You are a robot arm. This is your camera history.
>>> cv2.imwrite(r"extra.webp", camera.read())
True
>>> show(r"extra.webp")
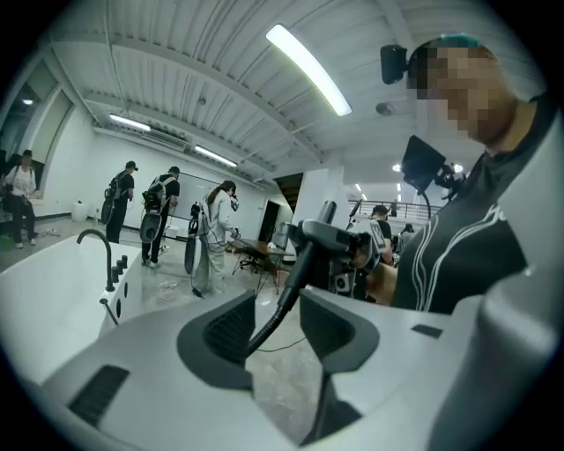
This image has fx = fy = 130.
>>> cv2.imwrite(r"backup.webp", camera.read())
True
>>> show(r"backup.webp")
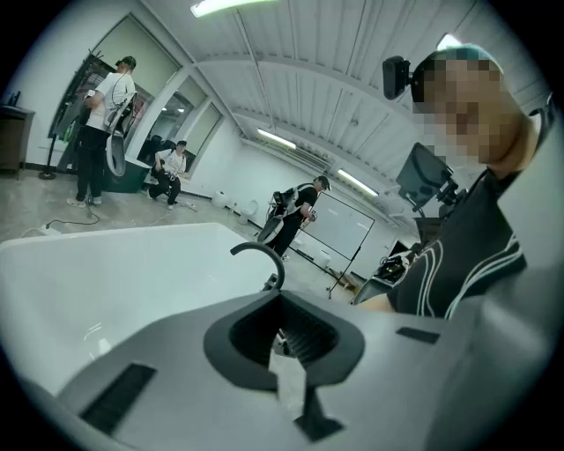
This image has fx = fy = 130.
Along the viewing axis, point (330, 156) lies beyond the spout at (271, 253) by 2.61 m.
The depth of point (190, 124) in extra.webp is 2.11 m.
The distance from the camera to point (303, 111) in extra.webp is 1.55 m.
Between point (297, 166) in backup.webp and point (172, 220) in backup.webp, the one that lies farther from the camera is point (297, 166) in backup.webp.
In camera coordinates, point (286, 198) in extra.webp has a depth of 4.37 m.
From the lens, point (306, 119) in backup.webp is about 2.18 m away.
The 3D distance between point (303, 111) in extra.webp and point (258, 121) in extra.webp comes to 0.83 m.
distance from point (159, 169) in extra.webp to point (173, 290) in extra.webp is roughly 3.48 m
